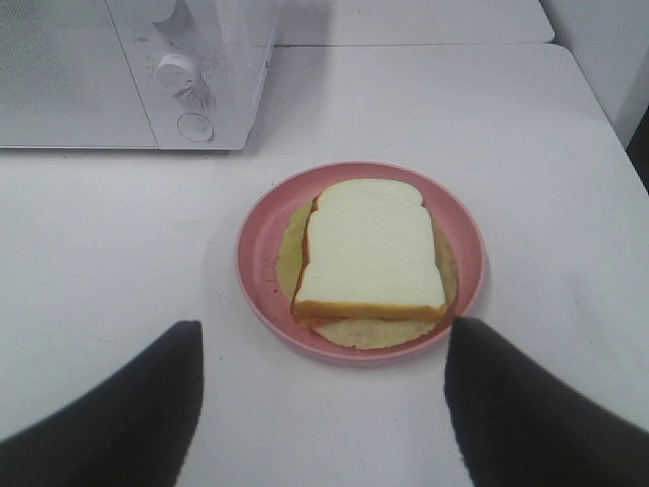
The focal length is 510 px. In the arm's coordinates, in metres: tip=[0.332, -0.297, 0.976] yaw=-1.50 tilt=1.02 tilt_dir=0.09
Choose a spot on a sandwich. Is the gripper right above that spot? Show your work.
Sandwich: pixel (369, 248)
Going straight down, the gripper lands: below the image
Gap right in the image ≈ 0.034 m
Gap up in the image ≈ 0.179 m
Image right, in the arm's axes = (cos(yaw), sin(yaw)) = (cos(-1.50), sin(-1.50)) = (0.071, -0.997)
Image up, in the arm's axes = (-sin(yaw), cos(yaw)) = (0.997, 0.071)
Move = gap right × image right + gap up × image up = 0.034 × (0.071, -0.997) + 0.179 × (0.997, 0.071) = (0.181, -0.021) m
New position = tip + move = (0.332, -0.297) + (0.181, -0.021) = (0.513, -0.318) m
Length of the move = √(0.181² + (-0.021)²) = 0.182 m
Lined up (within 0.02 m)? 0.182 ≥ 0.02, so no
